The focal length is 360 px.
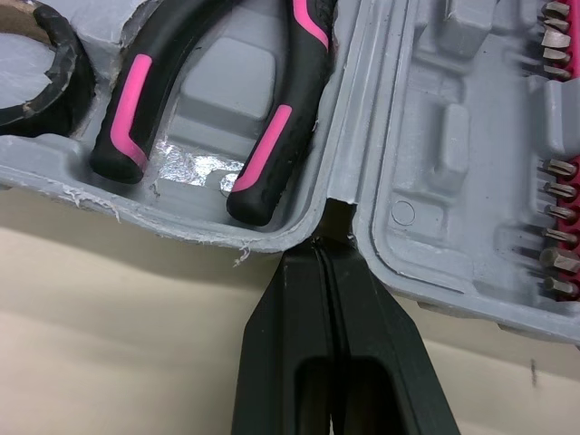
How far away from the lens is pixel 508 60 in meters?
0.133

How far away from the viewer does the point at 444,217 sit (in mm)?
109

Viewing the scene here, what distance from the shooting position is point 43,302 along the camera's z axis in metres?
0.093

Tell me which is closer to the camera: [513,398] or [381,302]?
[381,302]

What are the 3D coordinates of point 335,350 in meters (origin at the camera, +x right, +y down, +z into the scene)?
(0.008, 0.023, 0.061)

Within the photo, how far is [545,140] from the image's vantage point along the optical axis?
0.117 m

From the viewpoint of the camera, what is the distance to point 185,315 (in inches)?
3.83

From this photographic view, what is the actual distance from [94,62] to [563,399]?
6.61 inches

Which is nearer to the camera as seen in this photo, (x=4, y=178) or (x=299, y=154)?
(x=4, y=178)

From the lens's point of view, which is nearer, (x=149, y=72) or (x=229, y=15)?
(x=149, y=72)

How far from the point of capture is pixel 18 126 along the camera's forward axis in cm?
8.4

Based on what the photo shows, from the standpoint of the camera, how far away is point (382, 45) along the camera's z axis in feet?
0.362

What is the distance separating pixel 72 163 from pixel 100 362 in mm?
51

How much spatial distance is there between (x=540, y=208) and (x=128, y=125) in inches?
4.88

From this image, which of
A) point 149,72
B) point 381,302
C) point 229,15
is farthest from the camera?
point 229,15

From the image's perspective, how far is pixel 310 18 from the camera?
4.18 inches

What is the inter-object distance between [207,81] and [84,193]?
5.0 cm

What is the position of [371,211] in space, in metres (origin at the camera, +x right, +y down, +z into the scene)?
(0.021, -0.001, 0.090)

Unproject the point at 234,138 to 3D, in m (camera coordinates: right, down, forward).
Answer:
(-0.016, -0.023, 0.104)

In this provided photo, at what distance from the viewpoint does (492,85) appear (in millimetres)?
128

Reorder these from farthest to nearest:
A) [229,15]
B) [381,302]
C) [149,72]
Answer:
[229,15] > [149,72] > [381,302]

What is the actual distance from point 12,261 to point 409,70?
5.01 inches
